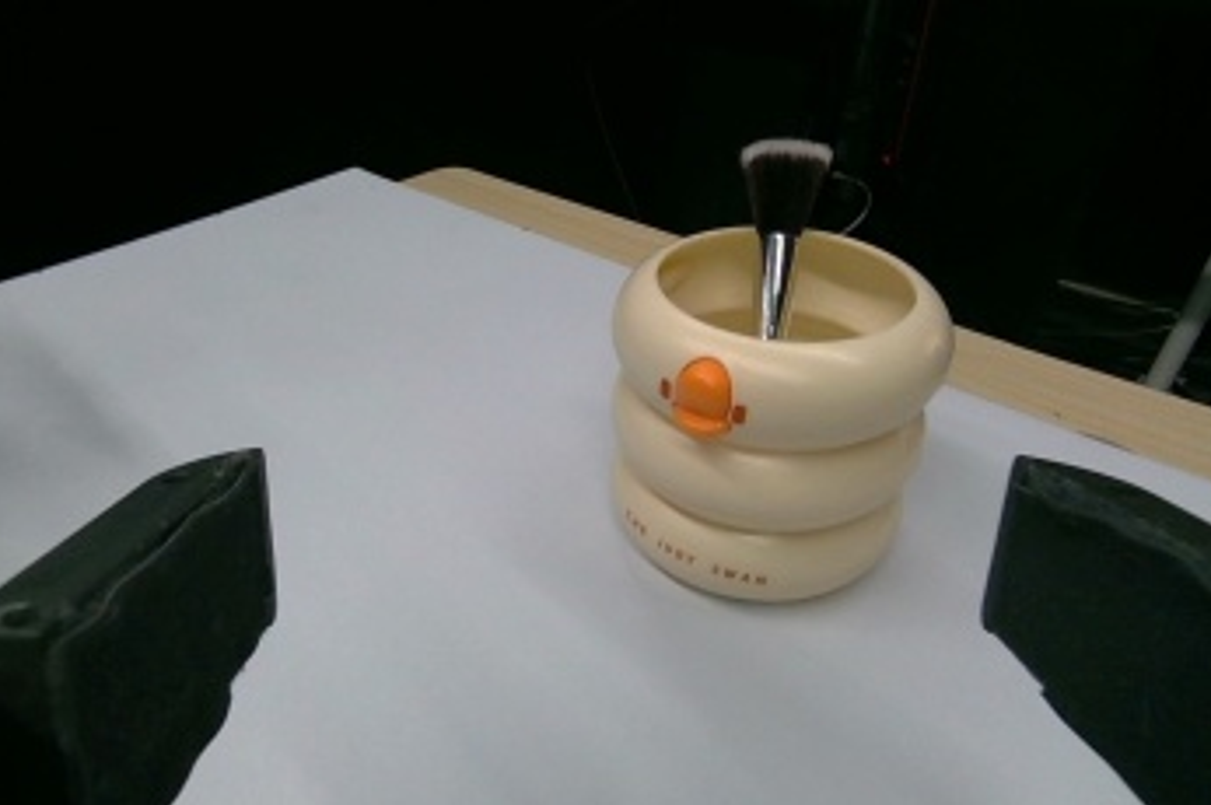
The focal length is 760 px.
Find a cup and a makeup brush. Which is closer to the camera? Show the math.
Cup: at (771, 428), depth: about 20.7 cm
Makeup brush: at (785, 166), depth: about 24.7 cm
Comparison: 20.7 < 24.7
Closer to the camera: cup
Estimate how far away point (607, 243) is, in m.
0.546
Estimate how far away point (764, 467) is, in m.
0.218
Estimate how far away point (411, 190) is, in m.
0.583
